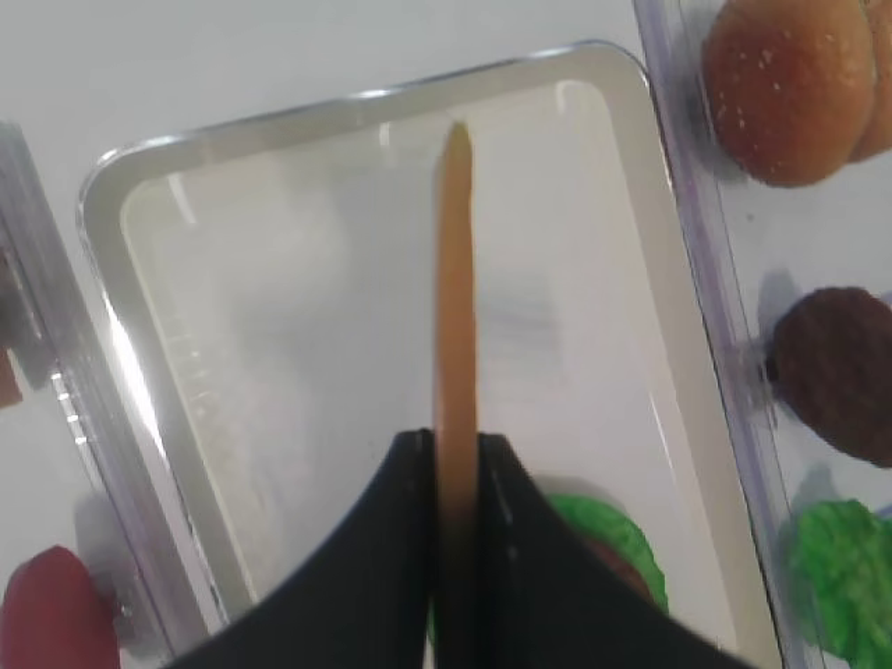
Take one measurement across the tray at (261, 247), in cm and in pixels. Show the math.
Physical span ≈ 26.2 cm
Edge pixels: (172, 470), (707, 347)
Span in the image = sqrt((707 - 172)^2 + (470 - 347)^2) = 549 px
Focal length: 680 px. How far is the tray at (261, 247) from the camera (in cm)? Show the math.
Depth = focal length * physical span / span in the image = 680 * 26.2 / 549 = 32.5 cm
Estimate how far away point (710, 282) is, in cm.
35.4
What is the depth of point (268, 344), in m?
0.309
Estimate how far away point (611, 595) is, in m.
0.071
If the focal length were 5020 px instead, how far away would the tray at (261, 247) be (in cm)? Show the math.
Depth = focal length * physical span / span in the image = 5020 * 26.2 / 549 = 239.6 cm
